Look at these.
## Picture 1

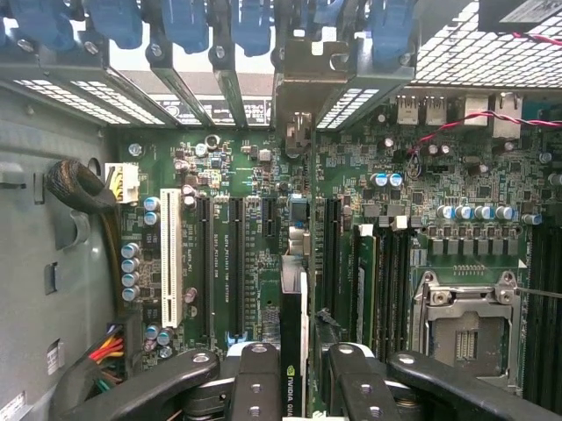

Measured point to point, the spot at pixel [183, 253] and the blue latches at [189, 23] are 152 mm apart.
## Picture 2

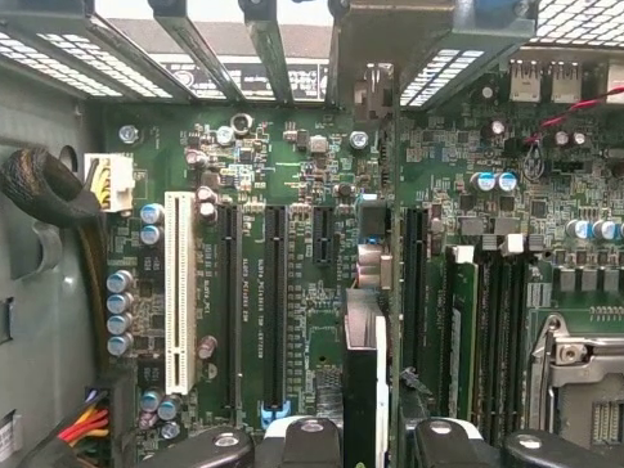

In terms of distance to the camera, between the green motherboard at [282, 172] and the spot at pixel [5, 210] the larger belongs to the green motherboard at [282, 172].
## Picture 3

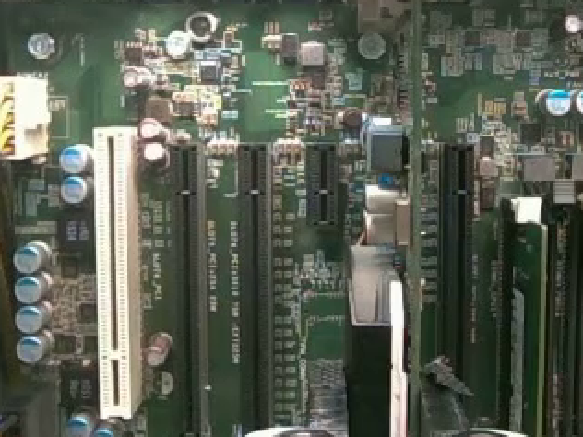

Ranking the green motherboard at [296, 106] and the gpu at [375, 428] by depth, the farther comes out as the green motherboard.
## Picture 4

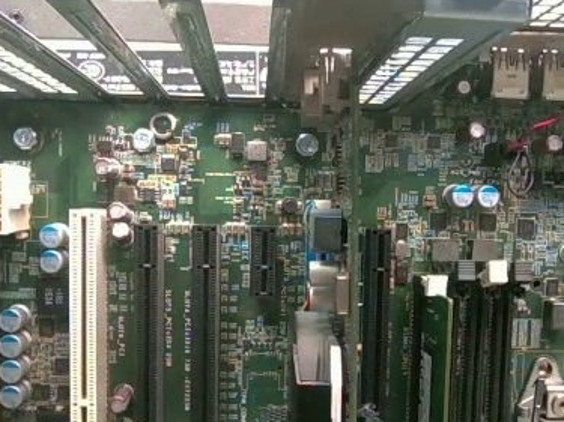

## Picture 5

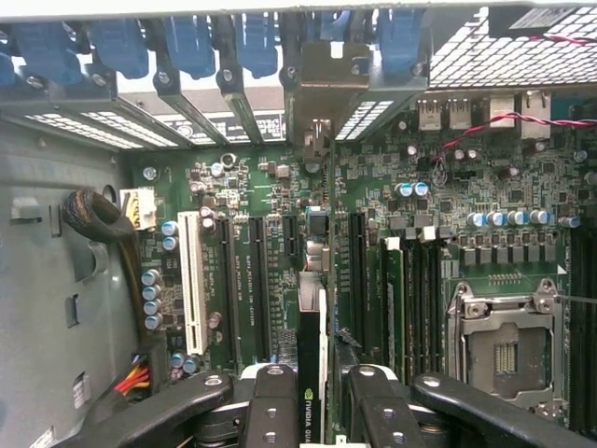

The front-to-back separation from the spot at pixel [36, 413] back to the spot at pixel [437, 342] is 88 mm.
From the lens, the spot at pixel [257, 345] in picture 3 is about 231 mm away.
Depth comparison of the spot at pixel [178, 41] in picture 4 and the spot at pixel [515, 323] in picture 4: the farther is the spot at pixel [515, 323] in picture 4.
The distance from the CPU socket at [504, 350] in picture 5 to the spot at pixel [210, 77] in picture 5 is 238 mm.
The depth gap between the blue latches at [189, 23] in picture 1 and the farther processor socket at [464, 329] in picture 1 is 135 mm.
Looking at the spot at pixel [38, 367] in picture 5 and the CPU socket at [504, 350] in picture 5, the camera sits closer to the spot at pixel [38, 367] in picture 5.
